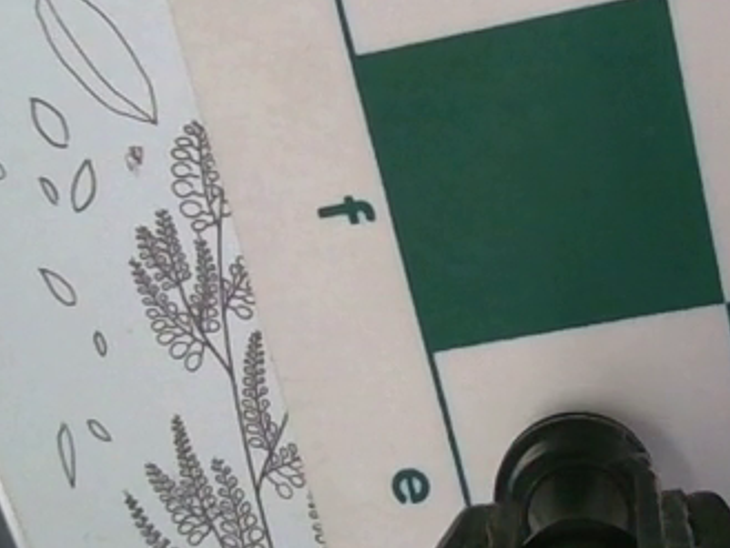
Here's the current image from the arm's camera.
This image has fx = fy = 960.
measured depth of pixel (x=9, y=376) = 141 mm
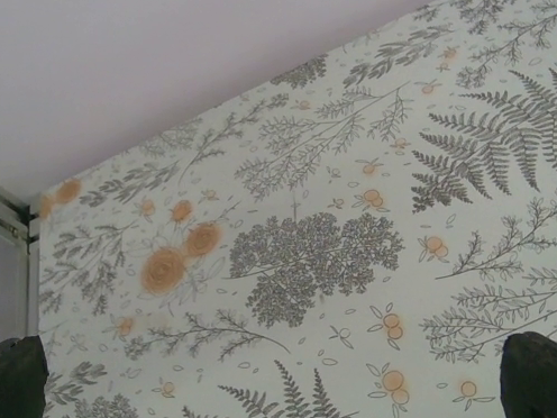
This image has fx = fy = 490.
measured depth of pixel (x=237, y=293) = 365 mm
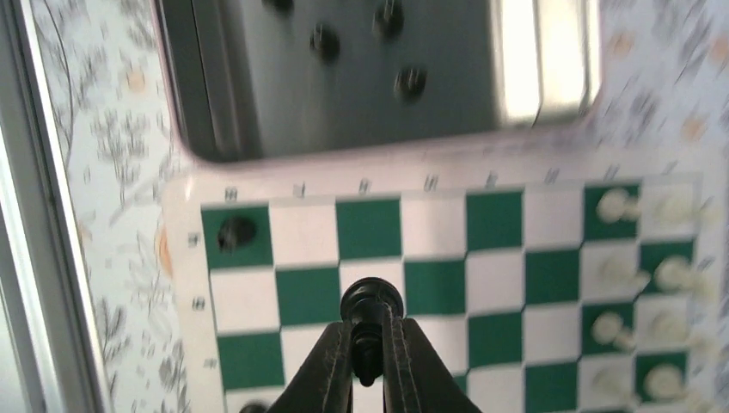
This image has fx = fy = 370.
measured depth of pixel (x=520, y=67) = 204 mm
